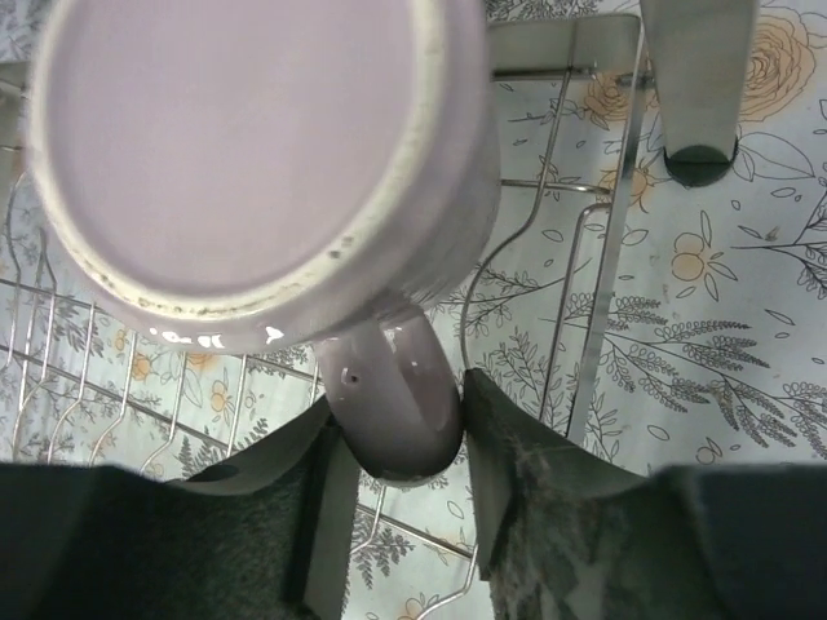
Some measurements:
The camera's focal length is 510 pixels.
Question: Compute the distance from the fingertips to the handle @ x=392, y=393. Roughly is fine. Reply in plain English.
Answer: Roughly 5 cm.

Question: For alignment with the pink-mauve mug, is a left correction of the hand required? Answer yes or no.
Answer: Yes.

